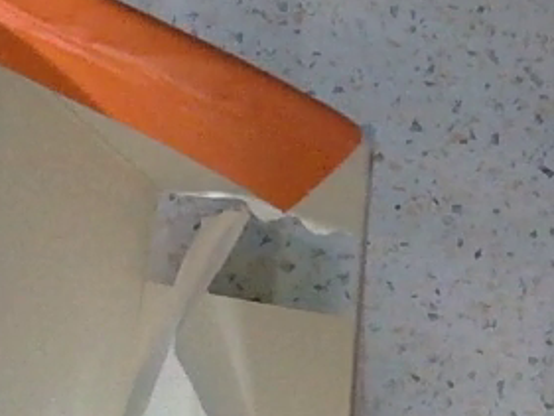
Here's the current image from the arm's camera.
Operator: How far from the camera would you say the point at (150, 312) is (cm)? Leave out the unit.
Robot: 21
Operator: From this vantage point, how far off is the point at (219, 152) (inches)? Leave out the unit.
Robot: 4
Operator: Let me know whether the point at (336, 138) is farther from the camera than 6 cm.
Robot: Yes
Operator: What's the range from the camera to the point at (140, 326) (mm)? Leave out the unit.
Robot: 206
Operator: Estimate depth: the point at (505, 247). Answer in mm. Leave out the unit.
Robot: 217
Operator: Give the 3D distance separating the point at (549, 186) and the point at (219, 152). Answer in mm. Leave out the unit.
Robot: 155
